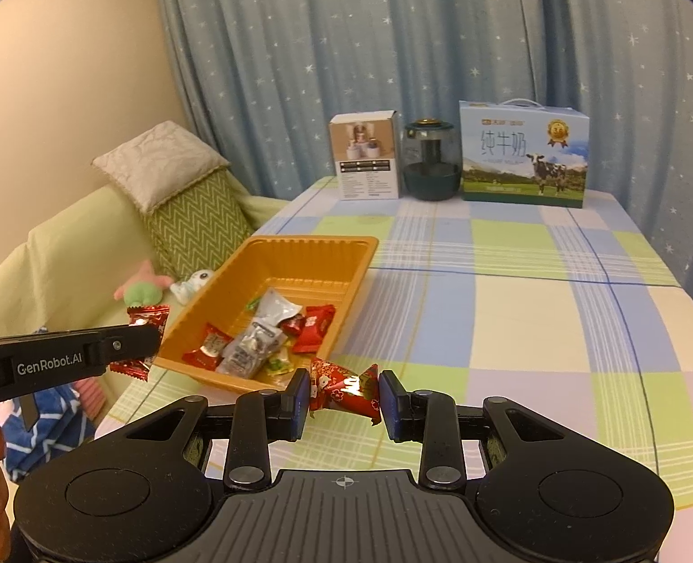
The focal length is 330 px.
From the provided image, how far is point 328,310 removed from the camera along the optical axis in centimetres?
41.0

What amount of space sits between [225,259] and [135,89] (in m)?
0.99

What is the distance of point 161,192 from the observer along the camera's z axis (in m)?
1.07

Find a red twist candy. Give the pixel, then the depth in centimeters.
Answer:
(345, 387), 13.6 centimeters

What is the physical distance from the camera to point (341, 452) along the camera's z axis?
28.5 cm

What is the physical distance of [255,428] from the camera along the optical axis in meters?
0.07

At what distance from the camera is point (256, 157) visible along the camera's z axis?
1.48m

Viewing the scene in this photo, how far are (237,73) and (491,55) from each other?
1.09 m

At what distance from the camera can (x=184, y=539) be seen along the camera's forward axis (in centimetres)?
3.6

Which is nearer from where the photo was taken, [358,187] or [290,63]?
[358,187]

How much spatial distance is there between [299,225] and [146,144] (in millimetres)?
957

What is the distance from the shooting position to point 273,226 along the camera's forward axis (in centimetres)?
69.2

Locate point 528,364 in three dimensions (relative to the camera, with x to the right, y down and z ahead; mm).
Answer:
(202, 89, 326)

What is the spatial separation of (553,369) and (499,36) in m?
0.73

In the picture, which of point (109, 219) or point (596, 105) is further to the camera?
point (109, 219)

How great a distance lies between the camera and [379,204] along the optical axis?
27.99 inches

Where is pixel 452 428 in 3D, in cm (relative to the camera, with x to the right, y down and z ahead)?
(2.6, 3.5, 7.3)
